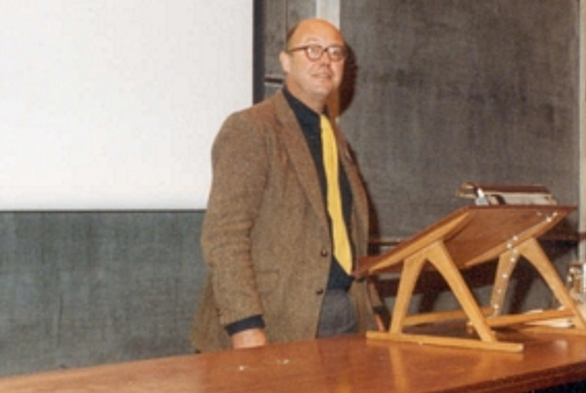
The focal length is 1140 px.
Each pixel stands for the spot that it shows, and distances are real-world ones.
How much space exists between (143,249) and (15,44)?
26.5 inches

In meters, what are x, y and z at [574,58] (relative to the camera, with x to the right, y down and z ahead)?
(1.09, -0.53, 4.36)

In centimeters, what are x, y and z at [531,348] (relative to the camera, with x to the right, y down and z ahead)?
(48, 31, 230)

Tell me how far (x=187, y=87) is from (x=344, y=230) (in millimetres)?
676

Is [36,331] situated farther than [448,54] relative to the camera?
No

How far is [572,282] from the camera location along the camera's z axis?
9.07 ft

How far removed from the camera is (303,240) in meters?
2.82

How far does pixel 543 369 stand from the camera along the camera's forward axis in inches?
78.5

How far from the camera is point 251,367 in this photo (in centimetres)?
200

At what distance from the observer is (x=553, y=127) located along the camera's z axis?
4.29m

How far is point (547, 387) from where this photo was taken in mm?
2169

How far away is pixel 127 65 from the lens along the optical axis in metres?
3.09

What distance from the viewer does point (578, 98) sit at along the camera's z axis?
4380 millimetres

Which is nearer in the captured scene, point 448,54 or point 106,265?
point 106,265

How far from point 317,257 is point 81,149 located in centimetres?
69

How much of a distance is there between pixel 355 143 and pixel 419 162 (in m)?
0.30

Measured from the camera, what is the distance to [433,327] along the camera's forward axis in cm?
266

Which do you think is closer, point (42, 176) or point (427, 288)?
point (42, 176)

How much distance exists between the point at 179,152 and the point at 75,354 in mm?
617

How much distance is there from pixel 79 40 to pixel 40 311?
705 millimetres

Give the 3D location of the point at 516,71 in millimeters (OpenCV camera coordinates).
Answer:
(825, -462, 4164)
